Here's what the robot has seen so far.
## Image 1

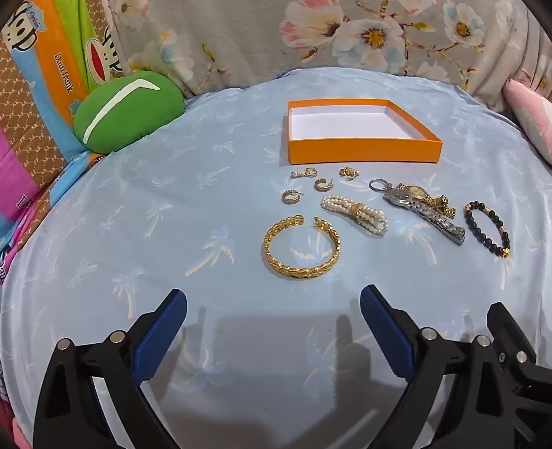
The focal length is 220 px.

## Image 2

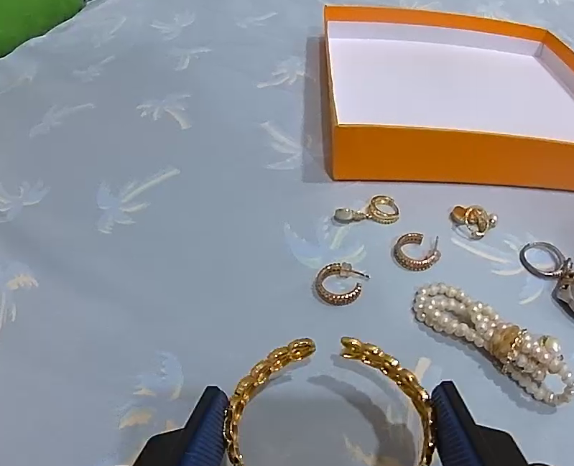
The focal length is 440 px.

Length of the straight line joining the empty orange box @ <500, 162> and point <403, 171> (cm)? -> Around 5.0 centimetres.
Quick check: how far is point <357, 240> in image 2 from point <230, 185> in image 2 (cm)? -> 7.1 centimetres
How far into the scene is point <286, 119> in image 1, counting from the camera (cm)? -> I'd estimate 39.0 centimetres.
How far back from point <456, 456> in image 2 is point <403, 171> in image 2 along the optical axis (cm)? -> Roughly 12.4 centimetres farther from the camera.
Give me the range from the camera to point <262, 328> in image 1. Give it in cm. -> Around 13.0 centimetres.
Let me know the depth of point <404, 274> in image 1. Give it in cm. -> It's about 14.1 centimetres away.
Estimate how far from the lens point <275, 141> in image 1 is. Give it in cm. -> Looks like 32.3 centimetres.
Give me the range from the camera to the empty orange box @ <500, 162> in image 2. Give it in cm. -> Roughly 20.2 centimetres.
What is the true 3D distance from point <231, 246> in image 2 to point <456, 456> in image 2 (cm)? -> About 12.8 centimetres.
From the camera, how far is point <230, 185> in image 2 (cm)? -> 21.8 centimetres, roughly.
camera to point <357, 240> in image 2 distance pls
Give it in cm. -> 18.7 centimetres from the camera.
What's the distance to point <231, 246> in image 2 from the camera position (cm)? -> Close to 18.8 centimetres.
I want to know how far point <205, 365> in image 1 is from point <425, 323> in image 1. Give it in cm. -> roughly 14.3 centimetres
